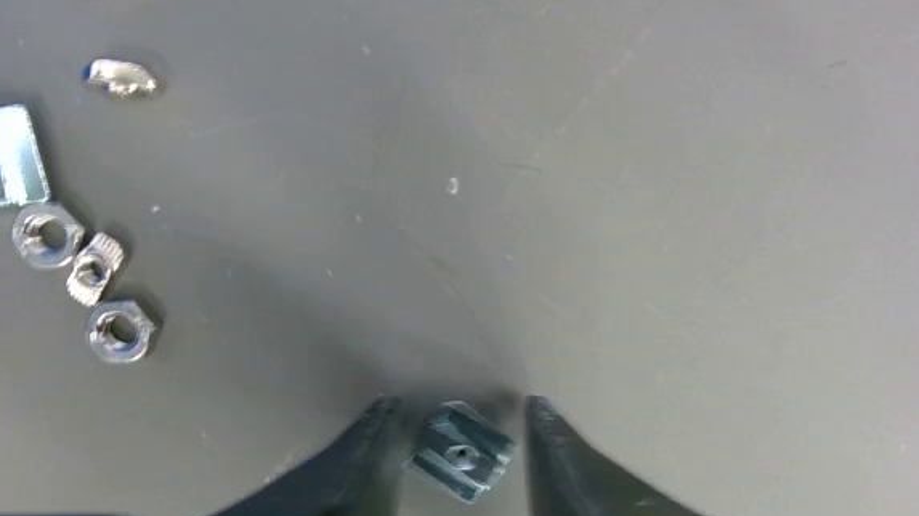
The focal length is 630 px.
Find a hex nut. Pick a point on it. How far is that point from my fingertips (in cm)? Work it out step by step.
Where the fingertips would meet: at (461, 413), depth ≈ 14.9 cm
Hex nut: at (34, 218), depth ≈ 13.0 cm
Ahead = object depth − fingertip depth = 13.0 − 14.9 = -1.9 cm
Right of the fingertips ≈ -9.0 cm
Down from the fingertips ≈ -4.3 cm
Distance = √(ahead² + right² + down²) = √((-1.9)² + (-9.0)² + (-4.3)²) = 10.2 cm
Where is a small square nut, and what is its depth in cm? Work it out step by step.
Location: (98, 263)
Opposite edges: (74, 297), (114, 239)
Size in the image = √((114 − 74)² + (297 − 239)²) = 70 px
True size ≈ 1.5 cm
Distance = focal length × true size / size in the image = 630 × 1.5 / 70 = 13.5 cm
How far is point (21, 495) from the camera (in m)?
0.146
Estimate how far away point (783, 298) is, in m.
0.157
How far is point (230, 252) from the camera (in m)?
0.140
